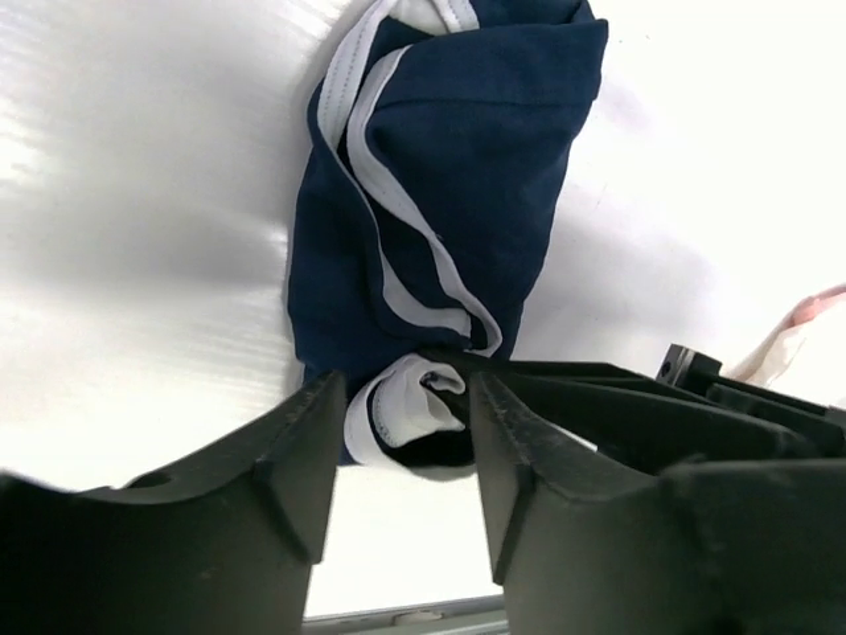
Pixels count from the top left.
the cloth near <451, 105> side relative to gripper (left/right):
right
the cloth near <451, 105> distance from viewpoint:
14.4 centimetres
